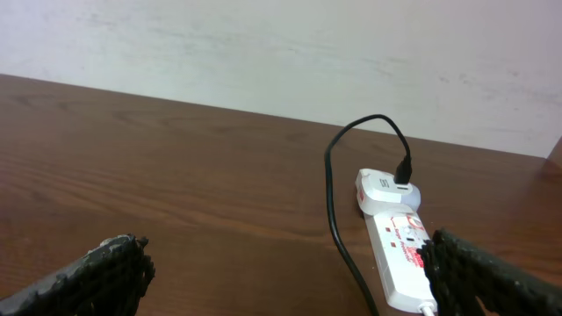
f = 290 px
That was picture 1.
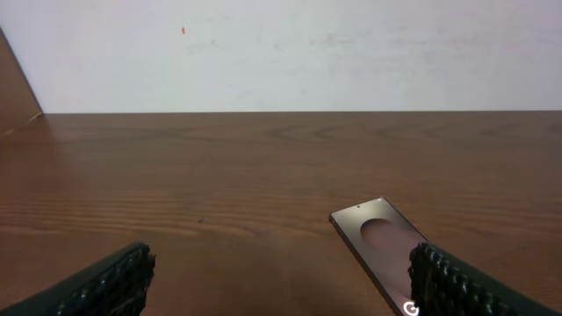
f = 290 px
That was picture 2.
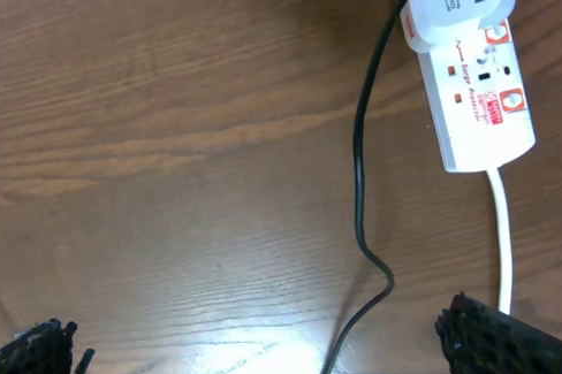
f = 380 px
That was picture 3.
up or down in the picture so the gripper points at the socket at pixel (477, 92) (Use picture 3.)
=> Up
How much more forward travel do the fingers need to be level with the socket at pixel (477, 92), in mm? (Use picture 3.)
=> About 228 mm
